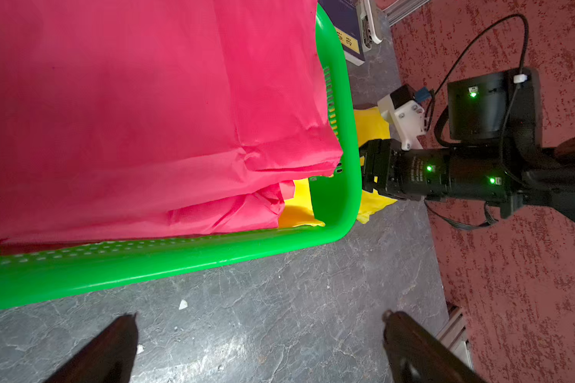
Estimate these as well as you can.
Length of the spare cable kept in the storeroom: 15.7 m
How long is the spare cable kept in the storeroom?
The spare cable is 15.7 m long.
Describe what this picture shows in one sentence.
A green basket holding bright pink material and something yellow sits on a grey surface, with a black robot arm reaching toward its edge from the right.
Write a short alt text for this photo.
Pink material in a green basket
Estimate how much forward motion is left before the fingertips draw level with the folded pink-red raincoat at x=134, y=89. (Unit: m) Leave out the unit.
0.101
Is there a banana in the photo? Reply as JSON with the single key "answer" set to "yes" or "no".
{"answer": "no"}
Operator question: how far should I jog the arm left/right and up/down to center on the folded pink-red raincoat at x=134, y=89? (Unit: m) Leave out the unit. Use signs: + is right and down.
[-0.077, -0.062]
